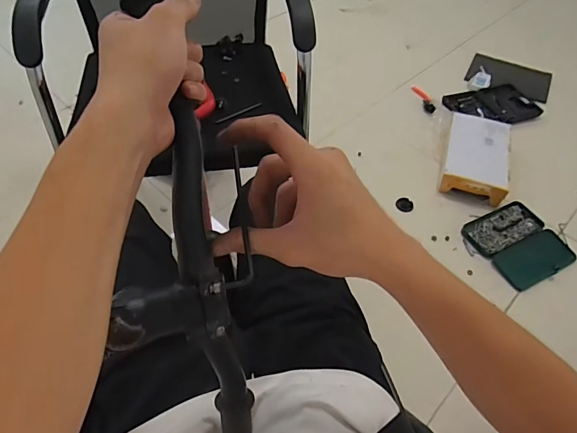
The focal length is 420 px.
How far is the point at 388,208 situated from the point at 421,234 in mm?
130

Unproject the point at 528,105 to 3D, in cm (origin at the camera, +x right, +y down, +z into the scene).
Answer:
(93.6, -43.6, 165.6)

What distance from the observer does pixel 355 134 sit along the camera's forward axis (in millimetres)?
1544

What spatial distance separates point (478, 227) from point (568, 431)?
1.092 metres

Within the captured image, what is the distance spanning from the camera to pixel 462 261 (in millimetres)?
1241

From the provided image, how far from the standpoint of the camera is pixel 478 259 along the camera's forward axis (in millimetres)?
1233

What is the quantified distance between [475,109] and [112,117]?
1720 millimetres

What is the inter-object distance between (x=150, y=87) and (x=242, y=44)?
86.4 centimetres

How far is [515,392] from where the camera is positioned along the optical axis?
0.299 m

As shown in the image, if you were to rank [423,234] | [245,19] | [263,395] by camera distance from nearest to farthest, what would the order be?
1. [263,395]
2. [245,19]
3. [423,234]

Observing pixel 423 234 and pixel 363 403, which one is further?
pixel 423 234

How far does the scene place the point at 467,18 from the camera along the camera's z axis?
212.1 centimetres

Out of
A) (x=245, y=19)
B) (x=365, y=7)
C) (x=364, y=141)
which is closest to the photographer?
(x=245, y=19)

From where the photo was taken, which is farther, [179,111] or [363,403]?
[363,403]

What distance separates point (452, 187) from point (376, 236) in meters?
1.148

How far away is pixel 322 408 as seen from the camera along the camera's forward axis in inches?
15.25

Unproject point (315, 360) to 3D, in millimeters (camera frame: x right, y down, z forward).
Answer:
(29, 161, 466)

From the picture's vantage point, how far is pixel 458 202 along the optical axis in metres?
1.345

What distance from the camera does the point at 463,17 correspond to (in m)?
2.128

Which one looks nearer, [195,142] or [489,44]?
[195,142]

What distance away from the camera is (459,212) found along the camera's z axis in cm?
132.3

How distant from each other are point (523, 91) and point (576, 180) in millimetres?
424

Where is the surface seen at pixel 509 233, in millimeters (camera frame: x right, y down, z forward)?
(673, 53, 1287)
